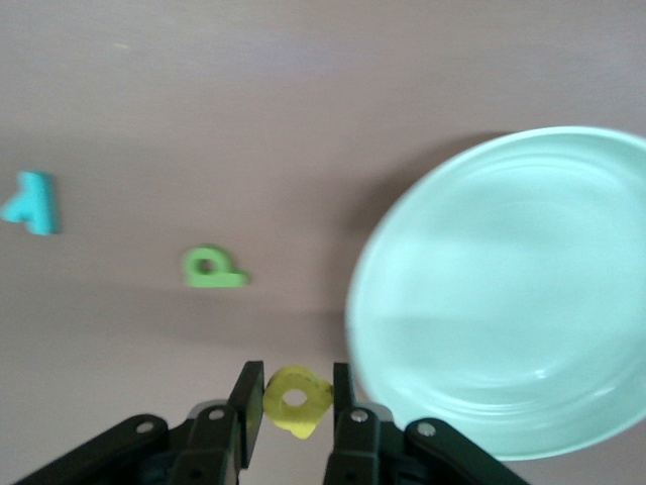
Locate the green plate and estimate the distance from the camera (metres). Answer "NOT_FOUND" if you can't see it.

[505, 292], 0.228 m

